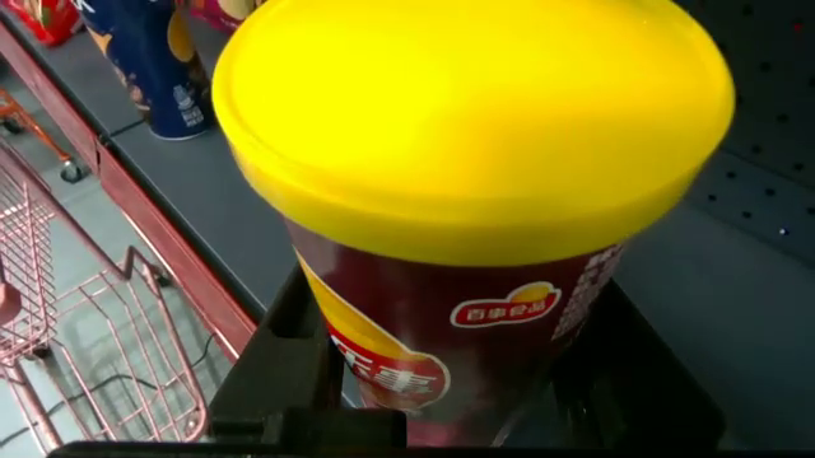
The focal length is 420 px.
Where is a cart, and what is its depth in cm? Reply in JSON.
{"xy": [125, 388], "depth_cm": 115.6}
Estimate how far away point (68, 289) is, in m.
1.325
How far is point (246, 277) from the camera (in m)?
0.290
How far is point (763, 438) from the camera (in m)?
0.230
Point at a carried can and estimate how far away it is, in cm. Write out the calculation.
Location: (136, 27)
Endpoints: (119, 78), (188, 35)
Apparent size = √((188 − 119)² + (78 − 35)²) = 81 px
Real size ≈ 6.3 cm
Distance = focal length × real size / apparent size = 420 × 6.3 / 81 = 32.7 cm
